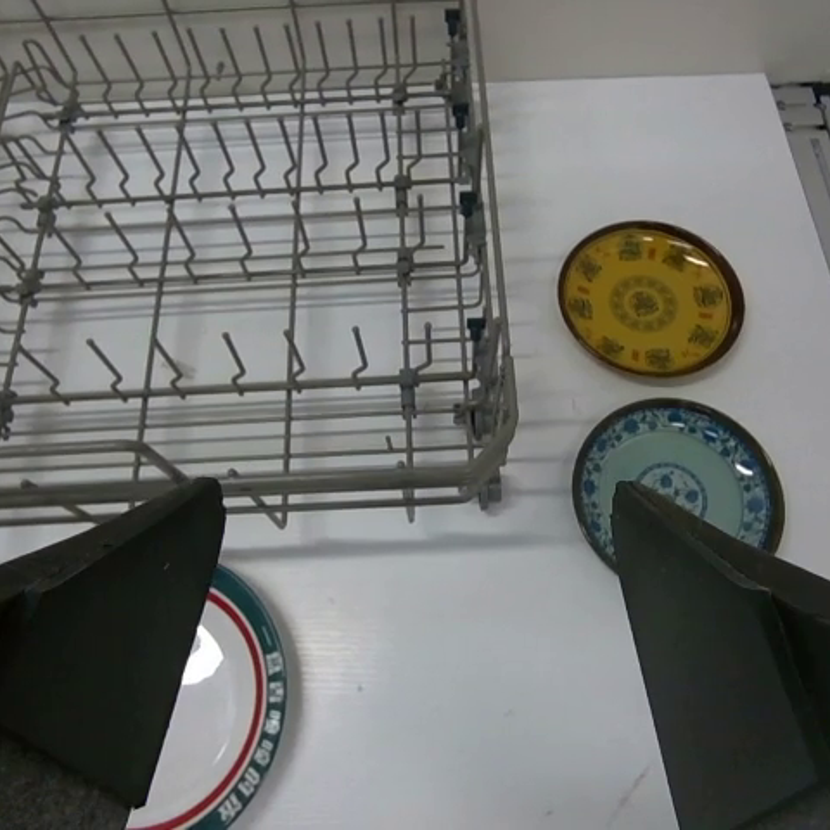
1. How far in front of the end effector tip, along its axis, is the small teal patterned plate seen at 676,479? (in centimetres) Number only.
20.6
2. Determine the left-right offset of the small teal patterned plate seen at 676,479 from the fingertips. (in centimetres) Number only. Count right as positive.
+18.1
